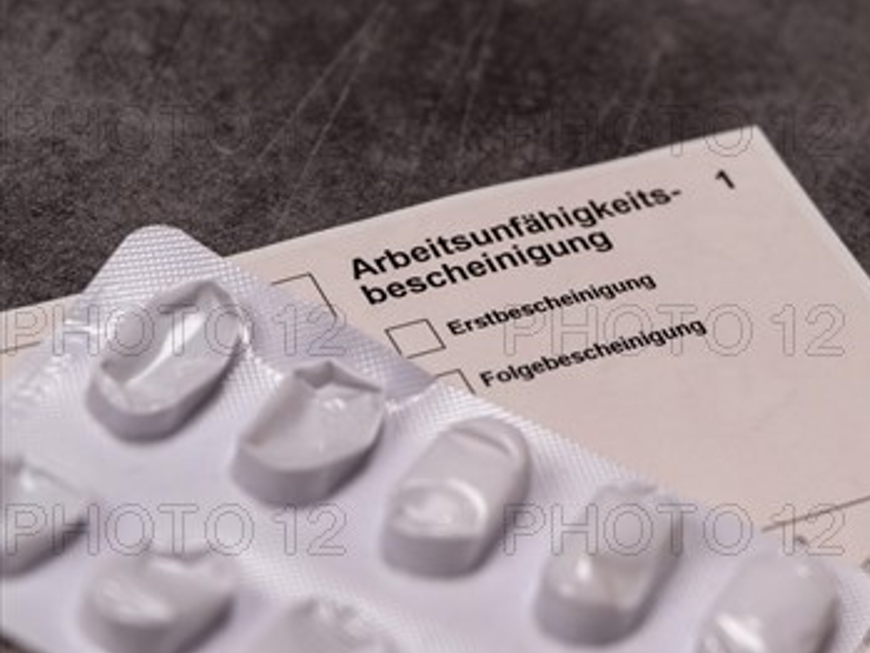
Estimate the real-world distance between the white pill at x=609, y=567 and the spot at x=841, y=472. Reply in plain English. About 39 mm.
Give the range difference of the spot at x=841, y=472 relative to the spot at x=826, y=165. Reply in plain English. About -48 mm.
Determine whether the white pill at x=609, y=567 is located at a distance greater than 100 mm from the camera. yep
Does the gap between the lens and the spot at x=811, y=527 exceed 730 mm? nope
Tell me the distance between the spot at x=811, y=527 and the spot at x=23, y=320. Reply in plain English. It's about 89 mm.
